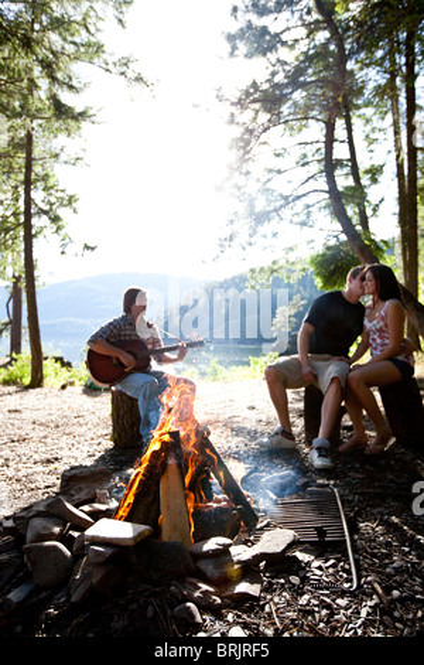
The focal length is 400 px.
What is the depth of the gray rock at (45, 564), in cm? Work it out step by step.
Opposite edges: (25, 562), (73, 562)
Actual size ≈ 26.5 cm
Size in pixels = 73 - 25 = 48 px
Depth = focal length * actual size / size in pixels = 400 * 26.5 / 48 = 220.8 cm
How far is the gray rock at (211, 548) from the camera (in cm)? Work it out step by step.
Opposite edges: (190, 552), (232, 542)
Actual size ≈ 25.1 cm
Size in pixels = sqrt((232 - 190)^2 + (552 - 542)^2) = 43 px
Depth = focal length * actual size / size in pixels = 400 * 25.1 / 43 = 233.5 cm
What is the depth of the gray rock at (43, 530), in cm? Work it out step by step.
Opposite edges: (26, 531), (65, 527)
Actual size ≈ 24.2 cm
Size in pixels = sqrt((65 - 26)^2 + (531 - 527)^2) = 39 px
Depth = focal length * actual size / size in pixels = 400 * 24.2 / 39 = 248.2 cm
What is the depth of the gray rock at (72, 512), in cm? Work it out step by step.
Opposite edges: (48, 501), (89, 528)
Actual size ≈ 31.7 cm
Size in pixels = sqrt((89 - 48)^2 + (528 - 501)^2) = 49 px
Depth = focal length * actual size / size in pixels = 400 * 31.7 / 49 = 258.8 cm
